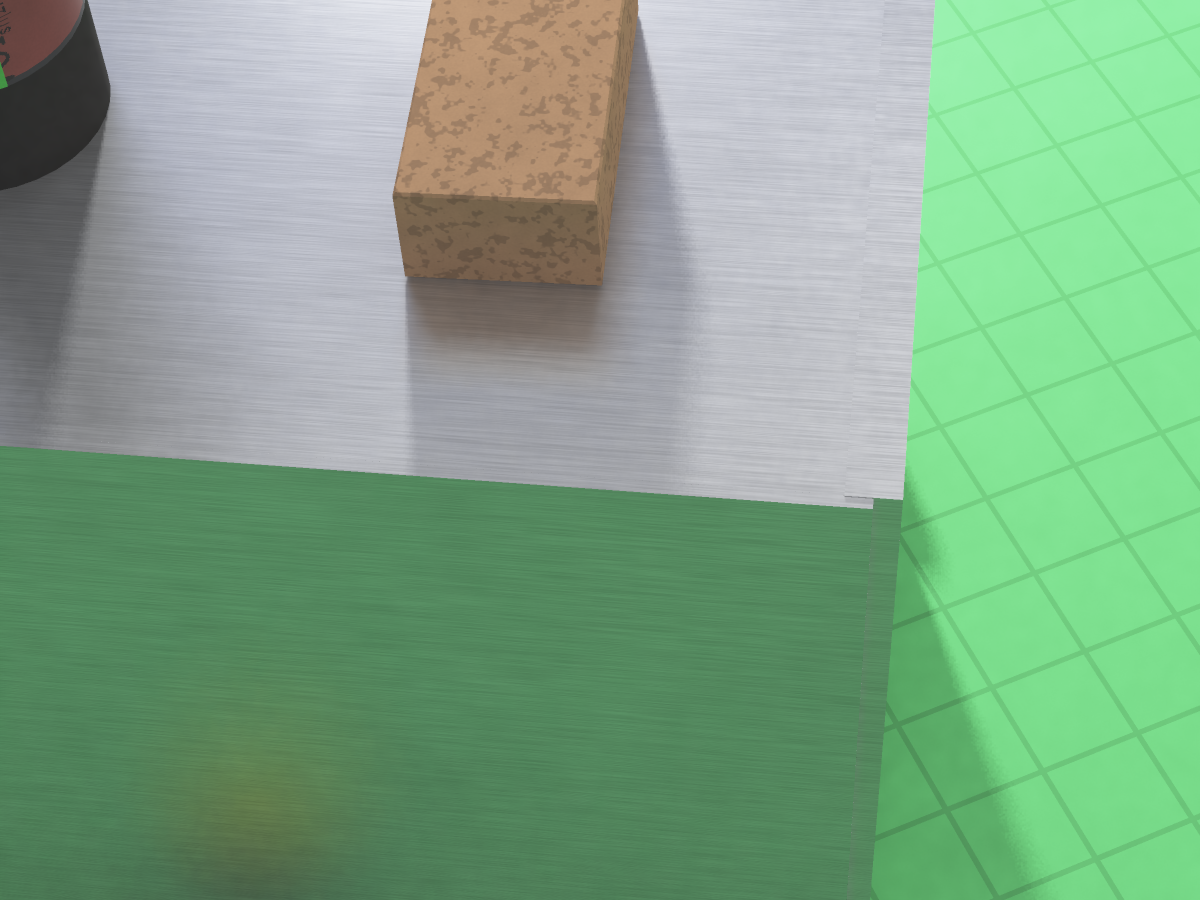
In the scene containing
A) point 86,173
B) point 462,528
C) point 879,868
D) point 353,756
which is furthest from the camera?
point 879,868

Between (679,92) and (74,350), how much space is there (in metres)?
0.20

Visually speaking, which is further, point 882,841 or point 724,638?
point 882,841

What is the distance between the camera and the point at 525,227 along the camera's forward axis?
29.02 inches

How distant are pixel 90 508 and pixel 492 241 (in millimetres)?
141

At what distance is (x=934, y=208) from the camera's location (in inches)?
48.36

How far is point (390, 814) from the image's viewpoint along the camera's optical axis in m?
0.87

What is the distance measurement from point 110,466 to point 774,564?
0.626 ft

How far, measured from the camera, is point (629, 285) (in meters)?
0.76

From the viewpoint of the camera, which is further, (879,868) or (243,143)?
(879,868)

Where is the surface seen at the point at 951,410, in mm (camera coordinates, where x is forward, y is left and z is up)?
(1153, -158, 18)

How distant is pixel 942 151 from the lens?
1251 mm

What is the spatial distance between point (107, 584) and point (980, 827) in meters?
0.40

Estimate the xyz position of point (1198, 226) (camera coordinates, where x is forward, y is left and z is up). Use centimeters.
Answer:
(121.4, -28.3, 10.6)

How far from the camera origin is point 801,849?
0.86 metres

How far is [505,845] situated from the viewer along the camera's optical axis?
882mm

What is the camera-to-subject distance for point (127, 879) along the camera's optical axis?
939 millimetres
